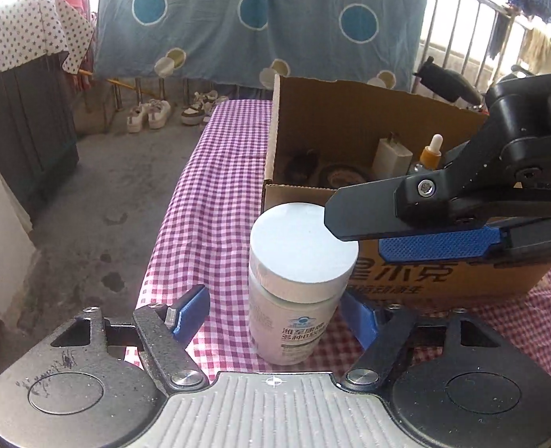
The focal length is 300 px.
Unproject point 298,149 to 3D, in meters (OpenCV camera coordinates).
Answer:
(0.027, -0.090, 0.351)

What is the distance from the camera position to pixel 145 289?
216mm

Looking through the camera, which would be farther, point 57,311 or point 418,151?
point 57,311

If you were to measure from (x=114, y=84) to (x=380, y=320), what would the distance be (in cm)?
171.6

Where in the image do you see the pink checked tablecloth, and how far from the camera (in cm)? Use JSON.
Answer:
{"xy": [211, 206], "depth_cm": 29.2}

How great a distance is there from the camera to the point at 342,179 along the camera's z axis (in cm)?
32.0

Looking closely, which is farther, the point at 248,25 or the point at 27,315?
the point at 248,25

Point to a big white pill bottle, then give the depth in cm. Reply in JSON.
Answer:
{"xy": [301, 277], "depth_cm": 10.9}

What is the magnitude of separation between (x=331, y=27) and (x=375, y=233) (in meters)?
1.466

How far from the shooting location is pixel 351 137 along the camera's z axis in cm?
33.9

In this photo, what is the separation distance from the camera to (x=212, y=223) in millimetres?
275

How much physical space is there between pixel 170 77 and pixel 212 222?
138.2 cm

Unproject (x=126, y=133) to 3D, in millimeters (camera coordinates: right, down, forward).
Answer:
(-713, -432, 1260)

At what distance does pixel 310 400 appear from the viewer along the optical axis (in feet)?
0.180

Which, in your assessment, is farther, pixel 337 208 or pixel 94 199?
pixel 94 199

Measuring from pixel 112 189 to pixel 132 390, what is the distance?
1.085 metres

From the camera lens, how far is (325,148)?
35.0 centimetres

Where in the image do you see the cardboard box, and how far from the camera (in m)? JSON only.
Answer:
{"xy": [314, 119], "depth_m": 0.326}

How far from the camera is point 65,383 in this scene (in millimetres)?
49

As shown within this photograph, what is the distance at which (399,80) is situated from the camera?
1358mm
